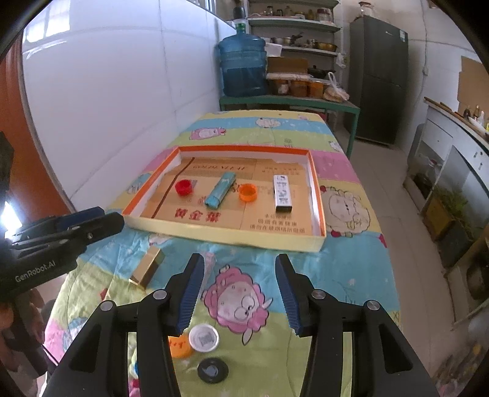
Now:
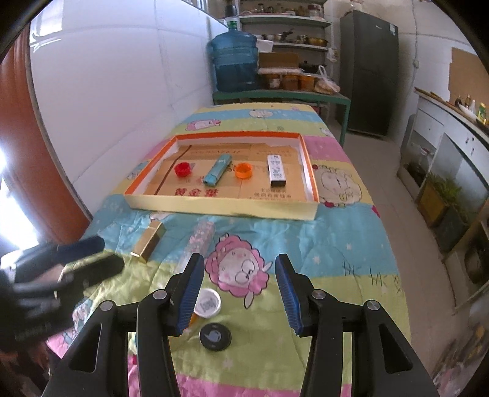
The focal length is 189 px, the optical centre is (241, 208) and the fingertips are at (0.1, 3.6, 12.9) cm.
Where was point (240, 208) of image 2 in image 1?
[243, 237]
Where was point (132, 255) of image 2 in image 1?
[131, 282]
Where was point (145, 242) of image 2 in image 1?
[143, 269]
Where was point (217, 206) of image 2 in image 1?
[218, 233]
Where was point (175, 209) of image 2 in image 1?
[174, 233]
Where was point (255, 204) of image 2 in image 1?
[258, 232]
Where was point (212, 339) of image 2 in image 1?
[209, 373]
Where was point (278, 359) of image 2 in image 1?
[273, 392]
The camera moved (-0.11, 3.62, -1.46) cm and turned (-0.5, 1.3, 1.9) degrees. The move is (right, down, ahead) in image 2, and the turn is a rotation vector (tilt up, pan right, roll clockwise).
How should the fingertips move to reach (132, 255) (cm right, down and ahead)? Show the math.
Same point in image 1: (131, 282)
Lens distortion: too large to triangulate
Depth ≈ 20.8 cm
Right of the camera ≈ -13.9 cm
Down from the camera ≈ 5.9 cm
From the fingertips = (right, down, depth) - fingertips = (-13.9, 5.9, 20.8) - (0.1, 3.6, 12.9) = (-14.0, 2.3, 7.9) cm
Between the fingers? no
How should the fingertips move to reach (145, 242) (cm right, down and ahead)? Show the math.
Same point in image 1: (143, 269)
Lens distortion: too large to triangulate
Depth ≈ 22.1 cm
Right of the camera ≈ -12.6 cm
Down from the camera ≈ 4.4 cm
From the fingertips = (right, down, depth) - fingertips = (-12.6, 4.4, 22.1) - (0.1, 3.6, 12.9) = (-12.7, 0.8, 9.2) cm
Between the fingers? no
